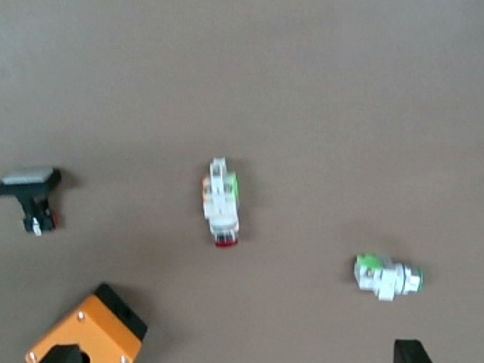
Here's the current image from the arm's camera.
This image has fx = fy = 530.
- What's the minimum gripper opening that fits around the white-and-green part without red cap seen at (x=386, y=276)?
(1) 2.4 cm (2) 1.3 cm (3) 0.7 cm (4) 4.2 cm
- (4) 4.2 cm
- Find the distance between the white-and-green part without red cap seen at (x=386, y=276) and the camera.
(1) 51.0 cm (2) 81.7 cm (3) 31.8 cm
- (1) 51.0 cm
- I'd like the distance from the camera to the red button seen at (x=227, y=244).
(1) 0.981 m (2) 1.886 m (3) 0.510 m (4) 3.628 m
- (3) 0.510 m
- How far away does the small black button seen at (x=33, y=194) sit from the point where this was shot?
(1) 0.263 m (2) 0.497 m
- (2) 0.497 m
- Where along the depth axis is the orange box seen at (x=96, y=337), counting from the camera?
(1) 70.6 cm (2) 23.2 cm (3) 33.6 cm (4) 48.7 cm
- (4) 48.7 cm
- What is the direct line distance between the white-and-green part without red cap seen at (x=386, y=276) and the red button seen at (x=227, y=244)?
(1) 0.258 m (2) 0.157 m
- (2) 0.157 m
